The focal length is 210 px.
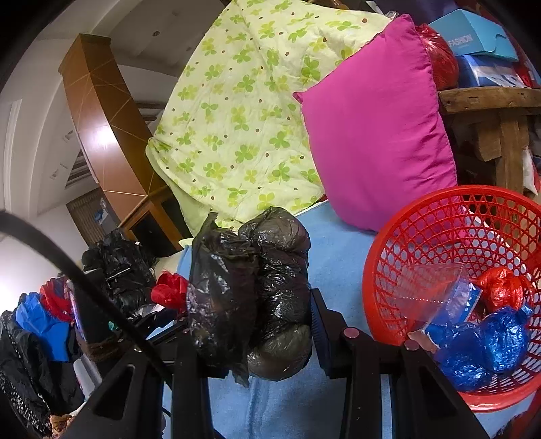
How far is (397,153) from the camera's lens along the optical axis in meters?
0.236

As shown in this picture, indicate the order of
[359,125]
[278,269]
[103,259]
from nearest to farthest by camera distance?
1. [278,269]
2. [359,125]
3. [103,259]

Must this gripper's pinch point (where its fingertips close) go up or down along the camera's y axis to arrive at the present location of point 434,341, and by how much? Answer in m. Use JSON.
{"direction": "down", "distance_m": 0.064}

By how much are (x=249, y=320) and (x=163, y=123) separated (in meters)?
1.385

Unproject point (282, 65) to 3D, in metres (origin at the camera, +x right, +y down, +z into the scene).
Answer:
(0.030, -0.654, 0.581)

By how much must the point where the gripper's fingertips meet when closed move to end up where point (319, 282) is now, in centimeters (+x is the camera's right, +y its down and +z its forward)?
(8.6, 5.0, 26.4)

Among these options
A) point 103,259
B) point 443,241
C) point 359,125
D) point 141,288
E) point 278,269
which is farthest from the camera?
point 103,259

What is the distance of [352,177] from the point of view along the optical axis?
1.148ft

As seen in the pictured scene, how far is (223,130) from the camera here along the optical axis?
3.199 ft

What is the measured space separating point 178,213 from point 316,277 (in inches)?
42.68

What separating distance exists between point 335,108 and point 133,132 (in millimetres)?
1334

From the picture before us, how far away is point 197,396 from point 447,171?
1.123 feet

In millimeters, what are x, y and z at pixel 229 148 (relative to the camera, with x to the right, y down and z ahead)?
(-237, -475, 1004)

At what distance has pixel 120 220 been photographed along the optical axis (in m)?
1.123

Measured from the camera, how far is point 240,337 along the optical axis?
0.078 metres

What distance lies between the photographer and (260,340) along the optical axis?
0.094m

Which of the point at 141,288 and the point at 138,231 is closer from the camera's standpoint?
the point at 141,288

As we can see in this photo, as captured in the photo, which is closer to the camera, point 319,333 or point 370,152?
point 319,333

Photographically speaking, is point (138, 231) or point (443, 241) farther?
point (138, 231)

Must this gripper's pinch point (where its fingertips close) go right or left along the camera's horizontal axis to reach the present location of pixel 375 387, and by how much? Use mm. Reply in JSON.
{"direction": "right", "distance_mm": 31}

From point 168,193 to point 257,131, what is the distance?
667 mm

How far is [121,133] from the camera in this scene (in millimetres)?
910

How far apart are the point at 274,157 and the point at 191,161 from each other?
0.480m

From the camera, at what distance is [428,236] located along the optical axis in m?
0.205

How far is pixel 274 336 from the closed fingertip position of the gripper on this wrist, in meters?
0.036

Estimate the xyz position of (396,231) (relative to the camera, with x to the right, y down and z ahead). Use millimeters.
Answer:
(130, -7, 195)

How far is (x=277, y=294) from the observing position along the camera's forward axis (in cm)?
10.6
